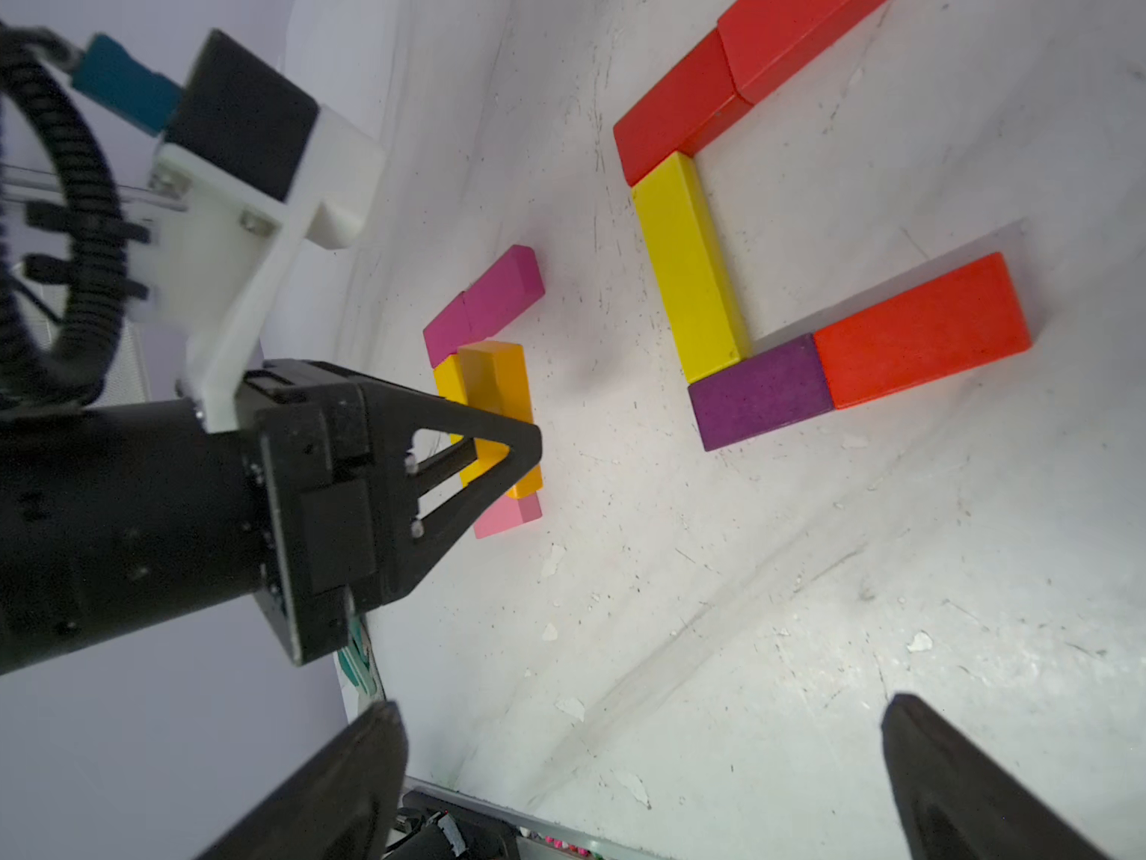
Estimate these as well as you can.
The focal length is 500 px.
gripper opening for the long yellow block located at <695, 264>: 31 mm.
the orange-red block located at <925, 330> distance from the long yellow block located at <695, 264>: 94 mm.
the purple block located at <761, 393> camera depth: 205 mm.
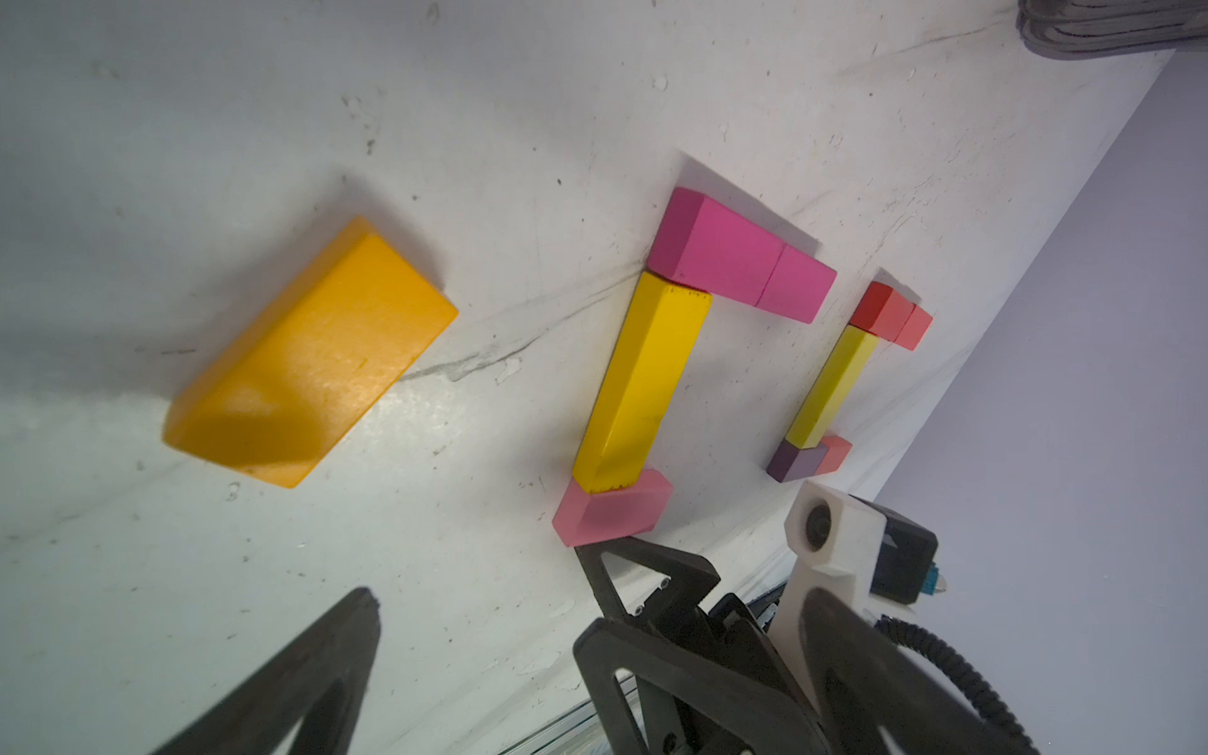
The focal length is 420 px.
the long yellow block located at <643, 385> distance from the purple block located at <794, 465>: 204 mm.
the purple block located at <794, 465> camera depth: 316 mm.
